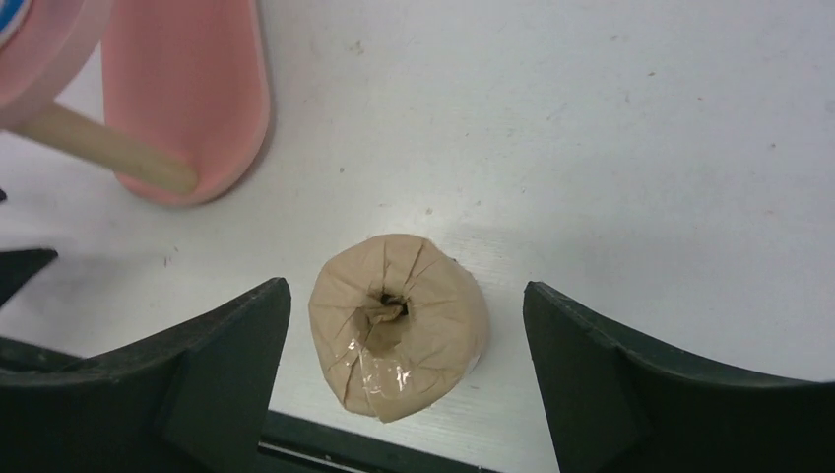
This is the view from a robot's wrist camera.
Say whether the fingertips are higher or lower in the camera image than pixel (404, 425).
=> In the camera image, the fingertips appear higher than pixel (404, 425).
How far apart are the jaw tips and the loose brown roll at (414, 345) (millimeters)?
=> About 100 millimeters from the loose brown roll at (414, 345).
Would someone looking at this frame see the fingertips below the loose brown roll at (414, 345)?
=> No.
